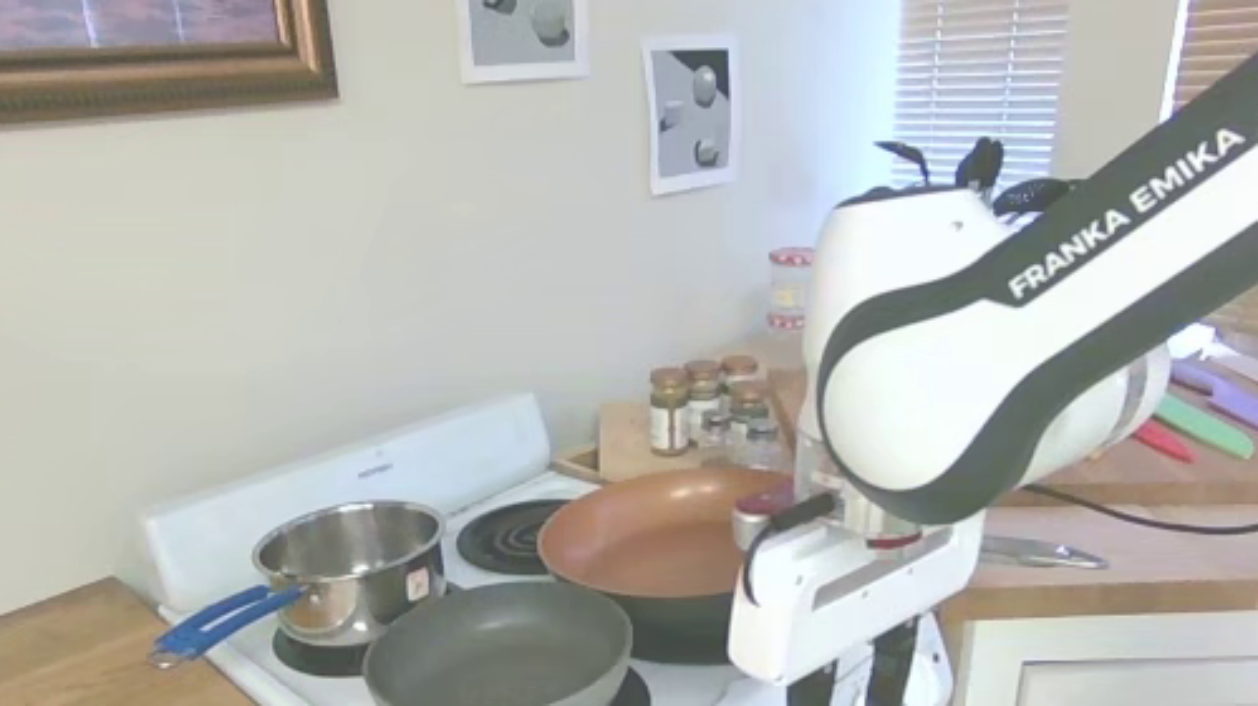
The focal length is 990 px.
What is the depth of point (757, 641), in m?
0.532
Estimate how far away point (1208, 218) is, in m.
0.320
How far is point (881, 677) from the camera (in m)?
0.634
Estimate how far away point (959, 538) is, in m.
0.614
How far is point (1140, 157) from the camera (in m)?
0.332
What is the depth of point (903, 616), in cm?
59.9
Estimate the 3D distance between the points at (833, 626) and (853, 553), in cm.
4.3
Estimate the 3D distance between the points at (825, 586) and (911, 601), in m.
0.088
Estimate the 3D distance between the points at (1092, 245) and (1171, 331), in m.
0.040
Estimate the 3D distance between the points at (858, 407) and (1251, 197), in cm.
14.8
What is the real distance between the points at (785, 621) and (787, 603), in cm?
1.0
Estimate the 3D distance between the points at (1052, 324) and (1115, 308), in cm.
2.1
